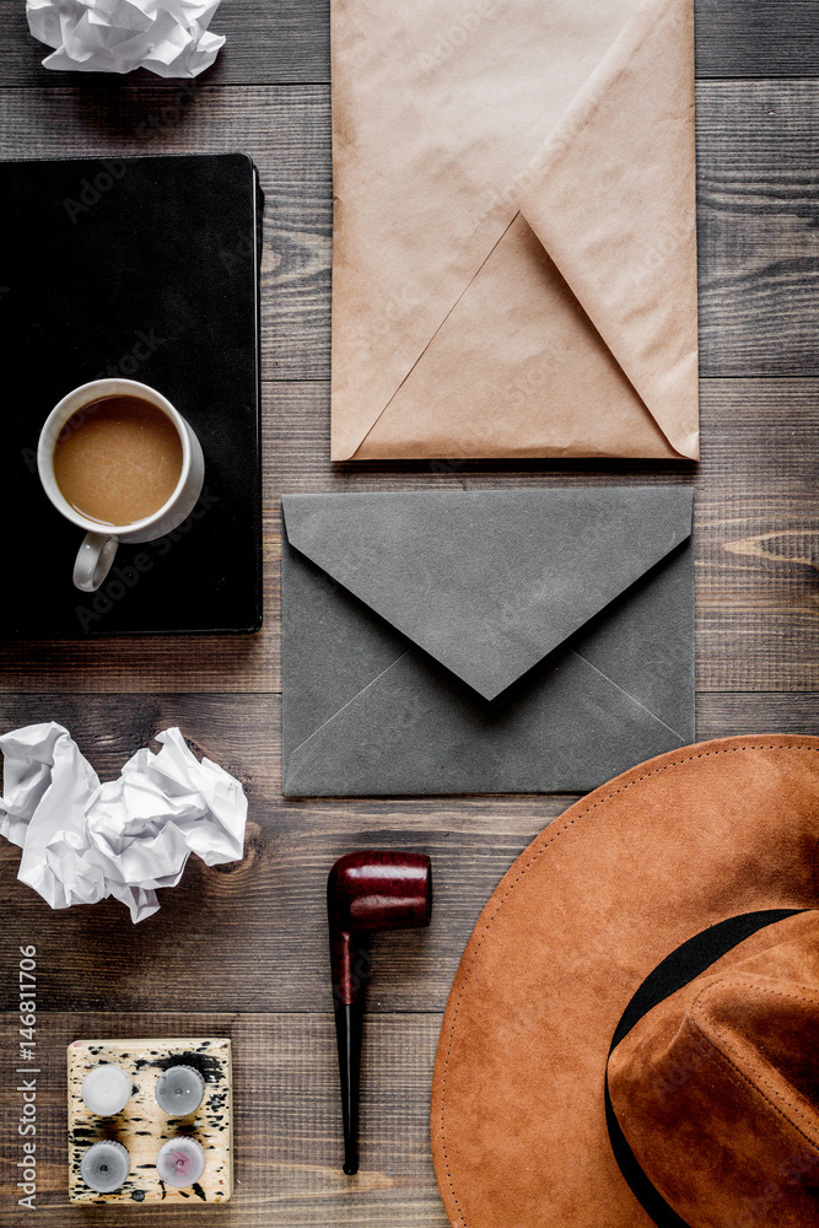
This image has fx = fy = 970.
camera to the white coffee cup distance pls
In cm, please.
Answer: Approximately 39.0cm.
Compute the depth of the gray envelope at (485,637) in camera coordinates. In cm, please.
Answer: Approximately 43.0cm.
Can you measure the smoking pipe at (351,963) to the gray envelope at (485,637)? In cm, please.
Answer: Approximately 15.5cm.
At what distance from the camera does the smoking pipe appear? In cm, please.
Answer: Approximately 42.7cm.
What's the depth of point (163,839) in this frame? In cm, please.
Answer: Approximately 42.4cm.
If you stretched a string from point (618,402) straight to the white coffee cup at (138,529), how long would it be? In cm, please.
Answer: Approximately 21.6cm.
How far does the camera sit from point (7,644)? In cm, please.
Answer: Approximately 45.3cm.
